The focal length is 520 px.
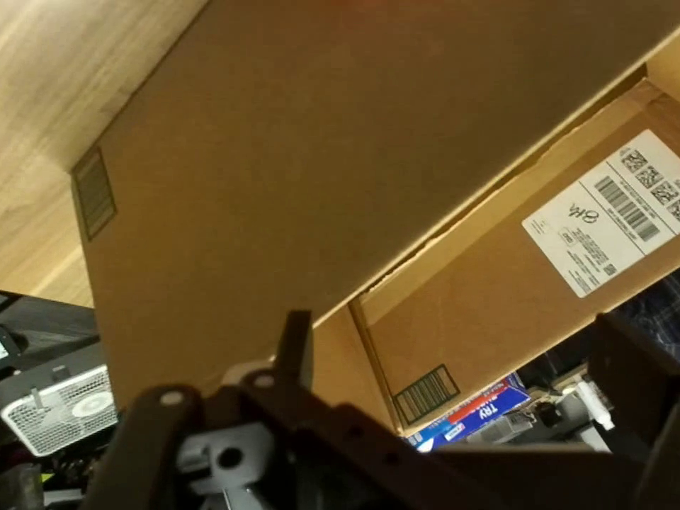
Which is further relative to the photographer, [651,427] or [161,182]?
[161,182]

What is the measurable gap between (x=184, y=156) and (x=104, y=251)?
0.334ft

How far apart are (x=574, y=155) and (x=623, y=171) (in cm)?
5.0

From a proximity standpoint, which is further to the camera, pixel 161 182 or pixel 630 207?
pixel 630 207

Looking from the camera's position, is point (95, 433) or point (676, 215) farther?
point (95, 433)

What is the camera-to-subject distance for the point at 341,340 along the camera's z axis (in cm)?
60.9

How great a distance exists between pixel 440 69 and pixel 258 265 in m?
0.142

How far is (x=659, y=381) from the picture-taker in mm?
123

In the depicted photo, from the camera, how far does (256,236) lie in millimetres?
302

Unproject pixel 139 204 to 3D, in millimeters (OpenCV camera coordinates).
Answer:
(-146, -37, 384)

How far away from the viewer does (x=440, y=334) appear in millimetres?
581

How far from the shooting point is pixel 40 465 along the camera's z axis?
2279 millimetres

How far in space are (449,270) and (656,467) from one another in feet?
1.690

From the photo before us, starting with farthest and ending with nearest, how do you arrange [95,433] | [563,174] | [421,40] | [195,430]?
[95,433] > [563,174] > [421,40] > [195,430]

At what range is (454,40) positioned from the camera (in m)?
0.249

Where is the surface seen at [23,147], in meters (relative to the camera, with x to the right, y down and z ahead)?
(-0.254, -0.086, 0.427)

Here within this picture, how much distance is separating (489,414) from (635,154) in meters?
0.587

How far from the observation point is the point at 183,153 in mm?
364

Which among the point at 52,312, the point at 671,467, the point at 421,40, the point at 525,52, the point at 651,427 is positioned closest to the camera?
the point at 671,467

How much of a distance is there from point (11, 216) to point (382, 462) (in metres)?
0.499

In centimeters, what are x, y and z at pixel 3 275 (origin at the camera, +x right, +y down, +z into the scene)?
(-33.5, 2.0, 52.9)

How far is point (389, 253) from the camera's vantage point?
0.245m

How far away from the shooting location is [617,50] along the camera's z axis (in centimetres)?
20.1
